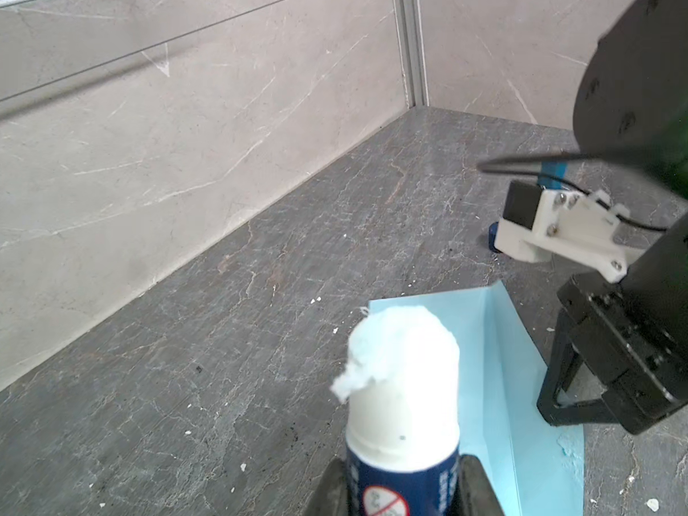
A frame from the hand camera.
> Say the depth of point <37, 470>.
Looking through the camera, point <37, 470> is about 38.3 centimetres away.
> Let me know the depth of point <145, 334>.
Measured from the camera, point <145, 334> is 47.6 centimetres away.
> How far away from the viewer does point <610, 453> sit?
The image puts point <610, 453> at a depth of 24.6 centimetres.
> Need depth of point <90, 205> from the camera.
Seen from the camera, point <90, 205> lies at a depth of 50.2 centimetres.
